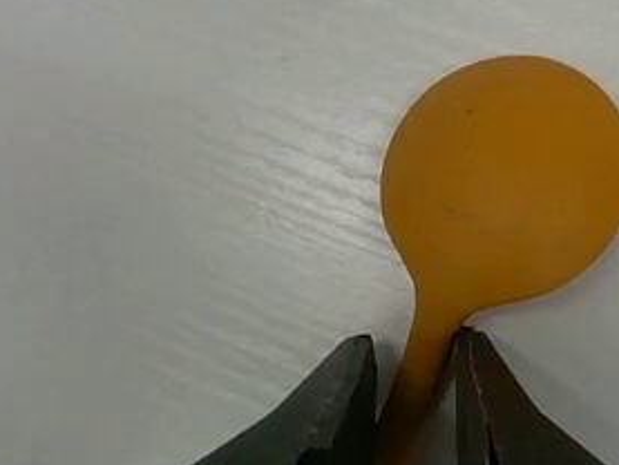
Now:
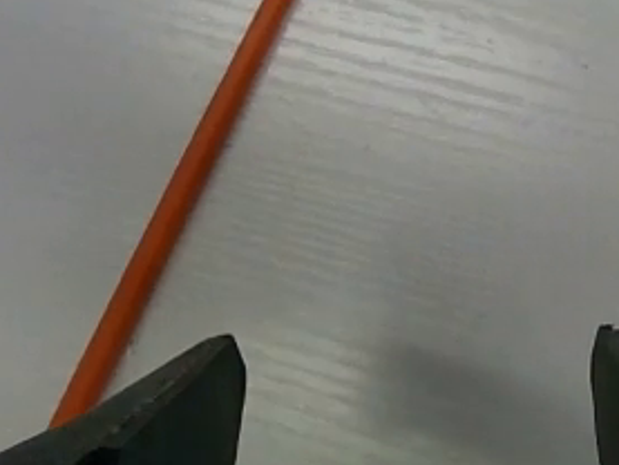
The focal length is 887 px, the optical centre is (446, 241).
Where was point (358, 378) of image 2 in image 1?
out of view
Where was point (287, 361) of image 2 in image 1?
out of view
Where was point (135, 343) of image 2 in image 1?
out of view
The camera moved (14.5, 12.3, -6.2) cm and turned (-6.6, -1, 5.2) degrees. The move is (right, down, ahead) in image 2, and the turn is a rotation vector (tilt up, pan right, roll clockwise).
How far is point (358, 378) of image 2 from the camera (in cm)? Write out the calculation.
Same point in image 1: out of view, so can't triangulate
Depth ≈ 20.2 cm
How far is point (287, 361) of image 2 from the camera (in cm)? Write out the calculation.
Same point in image 1: out of view, so can't triangulate
Depth ≈ 20.4 cm
